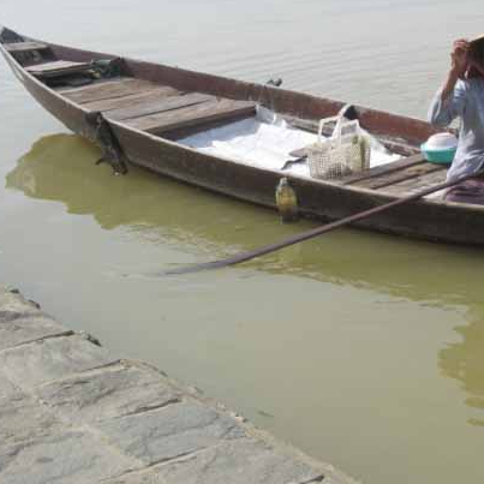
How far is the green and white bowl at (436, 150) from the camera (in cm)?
638.3
